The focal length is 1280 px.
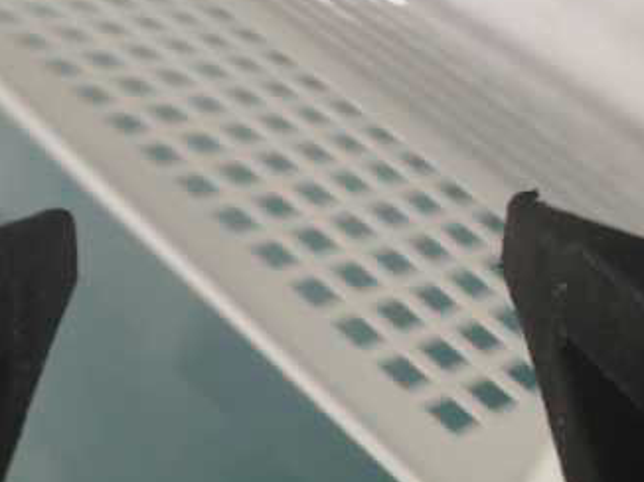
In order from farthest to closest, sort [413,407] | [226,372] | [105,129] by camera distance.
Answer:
[226,372]
[105,129]
[413,407]

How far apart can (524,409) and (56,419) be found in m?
0.309

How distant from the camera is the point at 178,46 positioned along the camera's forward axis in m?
0.405

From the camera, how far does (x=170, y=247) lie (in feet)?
1.032

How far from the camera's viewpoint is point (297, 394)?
47.0cm

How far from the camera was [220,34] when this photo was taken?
0.420m

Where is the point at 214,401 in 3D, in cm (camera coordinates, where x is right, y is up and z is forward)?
(-4.2, -6.2, 49.8)

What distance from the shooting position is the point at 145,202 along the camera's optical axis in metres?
0.328

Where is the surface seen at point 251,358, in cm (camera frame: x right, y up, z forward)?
(-2.6, -4.4, 48.0)

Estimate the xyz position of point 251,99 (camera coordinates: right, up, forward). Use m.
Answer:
(-0.021, 0.043, 0.391)

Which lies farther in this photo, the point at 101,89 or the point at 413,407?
the point at 101,89

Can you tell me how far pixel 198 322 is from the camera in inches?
19.52

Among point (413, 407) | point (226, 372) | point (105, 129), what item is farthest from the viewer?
point (226, 372)

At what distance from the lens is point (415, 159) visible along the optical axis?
1.277 ft

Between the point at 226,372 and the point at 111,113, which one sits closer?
the point at 111,113

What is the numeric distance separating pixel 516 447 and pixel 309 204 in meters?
0.092

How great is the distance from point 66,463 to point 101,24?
240mm

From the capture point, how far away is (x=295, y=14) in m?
0.433

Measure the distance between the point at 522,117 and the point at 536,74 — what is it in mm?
14

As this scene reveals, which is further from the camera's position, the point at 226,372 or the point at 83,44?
the point at 226,372

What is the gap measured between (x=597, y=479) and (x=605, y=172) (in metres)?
0.248

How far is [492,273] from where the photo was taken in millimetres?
353
